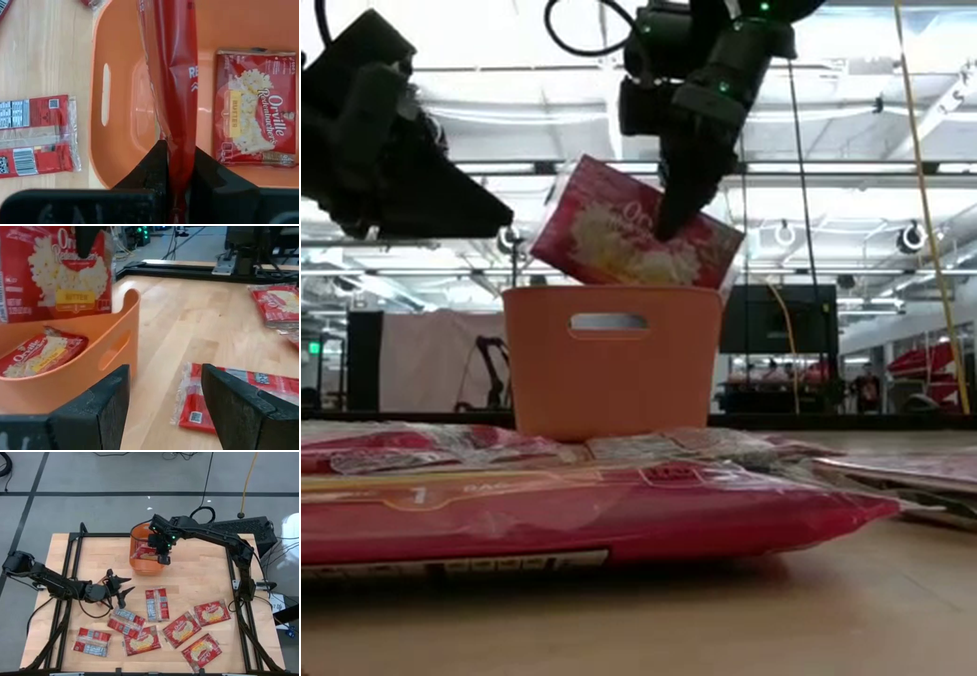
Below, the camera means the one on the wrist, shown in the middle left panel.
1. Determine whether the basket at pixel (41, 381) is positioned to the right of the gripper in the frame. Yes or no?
No.
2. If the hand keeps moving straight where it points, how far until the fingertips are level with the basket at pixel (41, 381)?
0.035 metres.
